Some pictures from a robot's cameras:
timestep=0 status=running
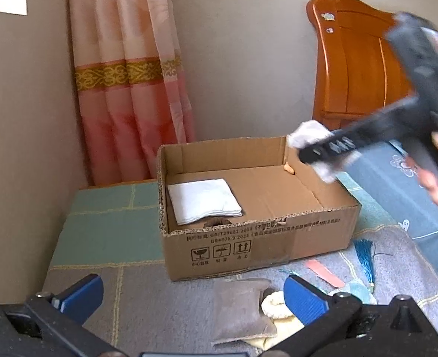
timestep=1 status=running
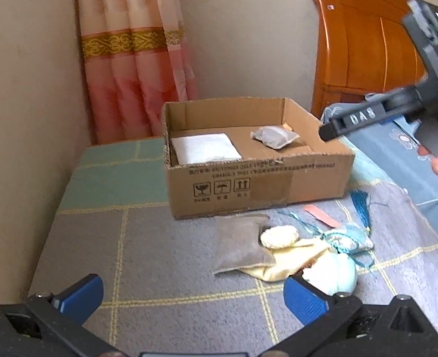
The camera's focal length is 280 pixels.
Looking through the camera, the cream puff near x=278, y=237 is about 279 mm away.
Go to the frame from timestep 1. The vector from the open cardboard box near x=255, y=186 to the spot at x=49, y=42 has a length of 468 mm.
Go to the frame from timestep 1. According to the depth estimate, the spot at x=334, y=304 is 89 mm from the camera.
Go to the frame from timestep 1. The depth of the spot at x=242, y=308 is 244 mm.
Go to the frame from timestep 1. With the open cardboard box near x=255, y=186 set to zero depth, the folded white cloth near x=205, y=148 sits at 103 mm.
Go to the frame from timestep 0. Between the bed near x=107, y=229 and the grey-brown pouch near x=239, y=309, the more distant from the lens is the bed.
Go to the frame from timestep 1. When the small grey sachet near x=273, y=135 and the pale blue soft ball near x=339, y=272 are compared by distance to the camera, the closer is the pale blue soft ball.
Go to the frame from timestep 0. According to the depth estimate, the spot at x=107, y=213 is 432 mm from the camera.
